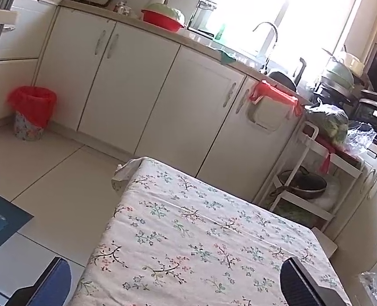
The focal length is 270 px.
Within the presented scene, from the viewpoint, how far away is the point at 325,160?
3.806ft

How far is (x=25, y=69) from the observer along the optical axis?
1.257 metres

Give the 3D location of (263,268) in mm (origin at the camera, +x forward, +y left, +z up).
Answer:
(439, -135, -200)

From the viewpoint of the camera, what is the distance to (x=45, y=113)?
1.285 m

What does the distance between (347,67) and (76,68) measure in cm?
162.7

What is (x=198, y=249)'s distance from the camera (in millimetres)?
411

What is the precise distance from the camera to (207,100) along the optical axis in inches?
55.43

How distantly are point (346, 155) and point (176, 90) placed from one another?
3.052ft

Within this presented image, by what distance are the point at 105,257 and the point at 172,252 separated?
0.356ft

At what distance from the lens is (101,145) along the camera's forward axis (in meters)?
1.514

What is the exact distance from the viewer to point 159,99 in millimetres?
1419

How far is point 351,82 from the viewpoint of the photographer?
4.861ft

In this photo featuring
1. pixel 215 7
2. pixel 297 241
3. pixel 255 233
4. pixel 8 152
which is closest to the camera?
pixel 255 233

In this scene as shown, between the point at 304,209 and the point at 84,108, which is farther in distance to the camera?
the point at 84,108

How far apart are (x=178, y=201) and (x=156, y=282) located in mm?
226

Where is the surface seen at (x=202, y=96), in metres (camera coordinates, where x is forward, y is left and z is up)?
(1.404, -0.076, 0.294)

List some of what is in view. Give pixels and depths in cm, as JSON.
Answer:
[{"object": "red-lined waste bin", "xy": [31, 113], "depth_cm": 121.7}, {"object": "floral cloth", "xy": [202, 273], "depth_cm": 36.1}]

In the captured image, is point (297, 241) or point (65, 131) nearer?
point (297, 241)
